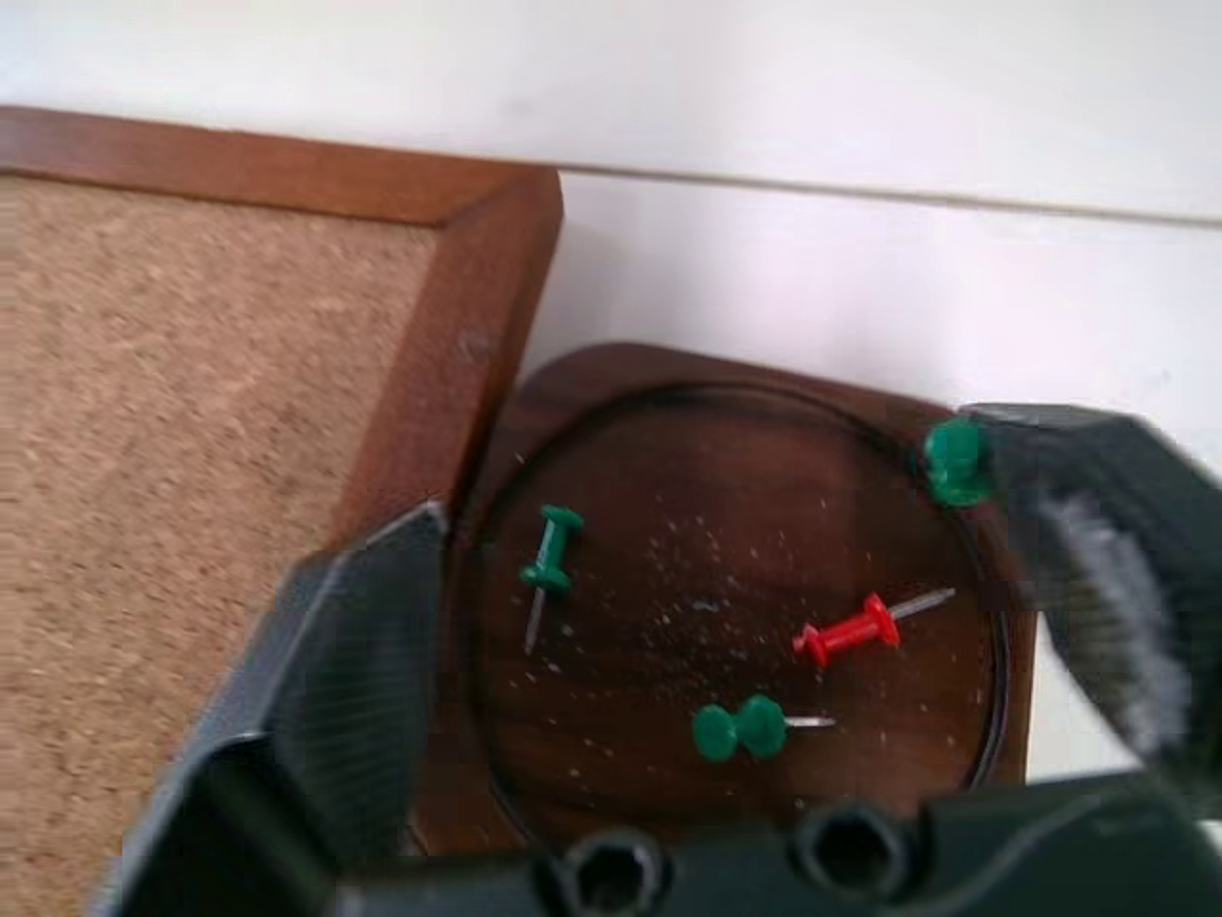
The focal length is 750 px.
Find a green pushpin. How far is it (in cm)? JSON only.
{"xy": [556, 562], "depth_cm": 12.6}
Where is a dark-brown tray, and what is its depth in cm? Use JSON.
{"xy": [631, 409], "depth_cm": 13.6}
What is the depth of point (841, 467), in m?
0.133
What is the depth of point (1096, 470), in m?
0.071
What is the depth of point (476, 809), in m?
0.112
